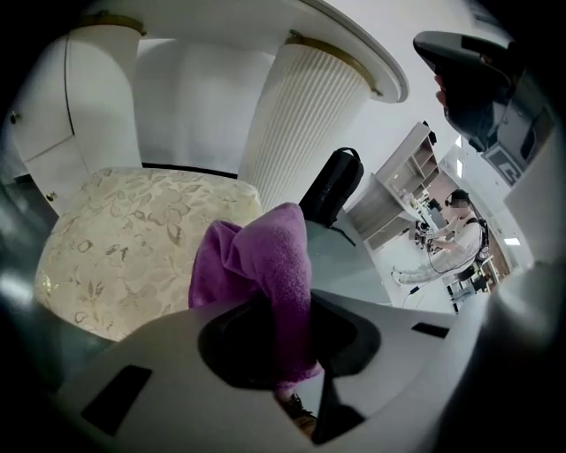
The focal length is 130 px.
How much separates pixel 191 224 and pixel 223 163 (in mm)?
693

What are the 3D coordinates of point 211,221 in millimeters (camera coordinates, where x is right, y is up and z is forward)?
(-85, 3, 146)

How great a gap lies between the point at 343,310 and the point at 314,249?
2.285 feet

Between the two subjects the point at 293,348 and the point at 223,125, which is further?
the point at 223,125

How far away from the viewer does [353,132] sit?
69.5 centimetres

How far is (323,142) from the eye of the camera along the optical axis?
0.313m

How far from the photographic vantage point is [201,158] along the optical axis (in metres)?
0.627

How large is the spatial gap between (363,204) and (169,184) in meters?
1.312

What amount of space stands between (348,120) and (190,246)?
410 millimetres

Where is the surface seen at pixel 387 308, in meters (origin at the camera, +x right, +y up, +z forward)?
(0.059, -0.047, 0.057)

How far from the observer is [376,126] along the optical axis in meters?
0.661

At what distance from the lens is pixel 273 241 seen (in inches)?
3.54

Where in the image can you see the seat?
[133, 243]

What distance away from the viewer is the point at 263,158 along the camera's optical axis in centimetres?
36.6

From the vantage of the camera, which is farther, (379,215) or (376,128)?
(379,215)

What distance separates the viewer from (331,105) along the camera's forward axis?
232 millimetres

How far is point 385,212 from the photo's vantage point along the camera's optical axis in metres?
0.934

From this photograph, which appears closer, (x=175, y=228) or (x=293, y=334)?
(x=293, y=334)

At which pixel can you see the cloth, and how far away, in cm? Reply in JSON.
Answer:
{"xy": [265, 274], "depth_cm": 8.3}

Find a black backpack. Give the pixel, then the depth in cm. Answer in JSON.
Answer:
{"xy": [332, 186], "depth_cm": 72.7}
